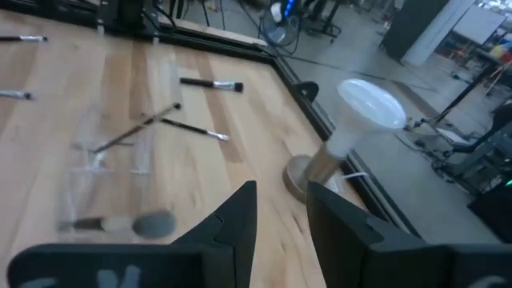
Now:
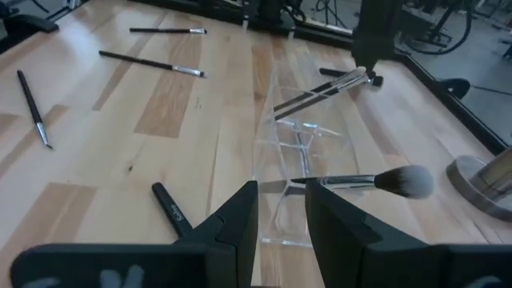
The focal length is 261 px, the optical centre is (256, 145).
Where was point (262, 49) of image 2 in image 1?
[118, 58]
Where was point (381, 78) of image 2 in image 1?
[241, 84]
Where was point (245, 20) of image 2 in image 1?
[99, 25]
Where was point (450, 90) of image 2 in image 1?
[304, 92]
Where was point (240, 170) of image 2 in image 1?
[58, 207]
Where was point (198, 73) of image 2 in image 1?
[21, 94]
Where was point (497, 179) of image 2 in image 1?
[313, 176]
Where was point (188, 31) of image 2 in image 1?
[18, 39]
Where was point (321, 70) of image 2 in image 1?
[183, 80]
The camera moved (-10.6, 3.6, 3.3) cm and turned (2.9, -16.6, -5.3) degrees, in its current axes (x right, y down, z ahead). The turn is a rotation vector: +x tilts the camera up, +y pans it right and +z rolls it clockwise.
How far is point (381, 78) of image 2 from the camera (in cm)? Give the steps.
In image 1: (241, 84)
Lens distortion: small
Without the rotation = (241, 84) rotated by (-2.9, 16.6, 5.3) degrees = (323, 99)
Disparity in x = 323 − 381 = -58 px
Pixels from centre = 323 − 256 = 67 px
Depth = (focal length × move right − pixels from centre × move ahead) / disparity = (261 × (-10.6) − 67 × 3.3) / (-58) = (-2766.6 − 221.1) / (-58) = -2987.7 / (-58) = 51.5 cm
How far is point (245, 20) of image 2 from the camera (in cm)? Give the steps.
In image 1: (99, 25)
Lens distortion: small
Without the rotation = (99, 25) rotated by (-2.9, 16.6, 5.3) degrees = (200, 44)
Disparity in x = 200 − 245 = -45 px
Pixels from centre = 200 − 256 = -56 px
Depth = (focal length × move right − pixels from centre × move ahead) / disparity = (261 × (-10.6) − (-56) × 3.3) / (-45) = (-2766.6 − (-184.8)) / (-45) = -2581.8 / (-45) = 57.4 cm
